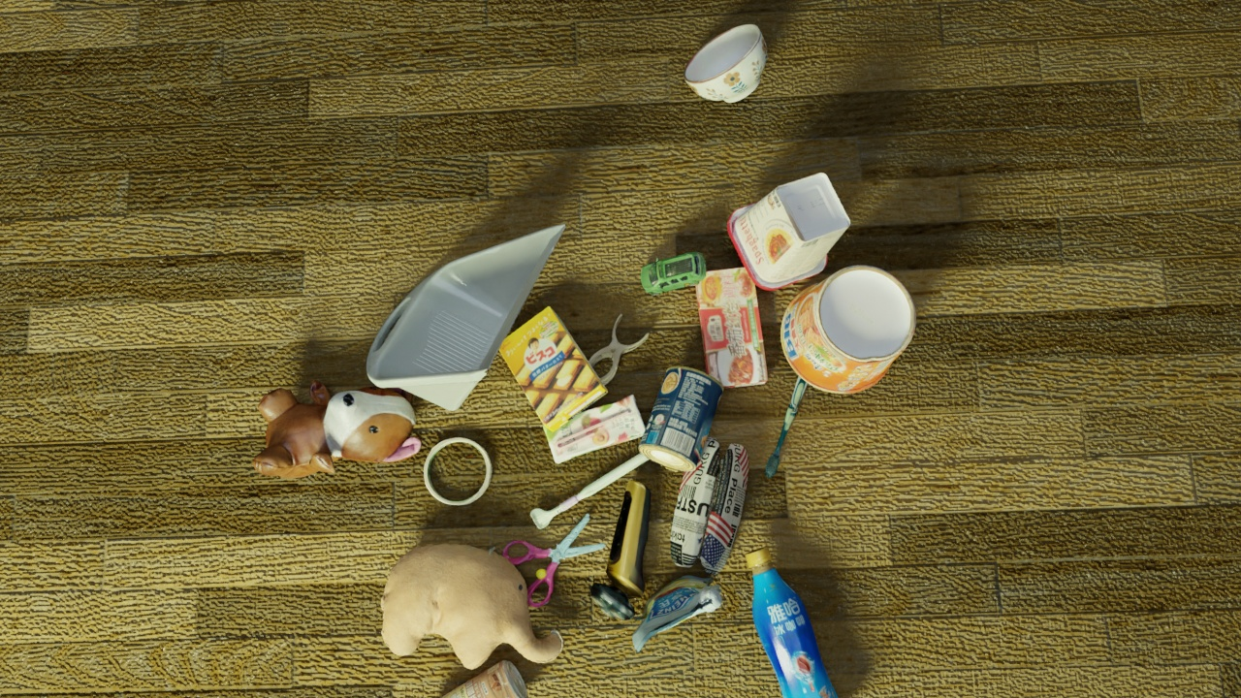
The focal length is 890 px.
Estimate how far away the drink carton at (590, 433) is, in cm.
112.0
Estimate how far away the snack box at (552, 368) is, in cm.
111.8
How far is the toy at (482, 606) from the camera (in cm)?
107.1
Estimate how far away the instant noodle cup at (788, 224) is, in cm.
110.1
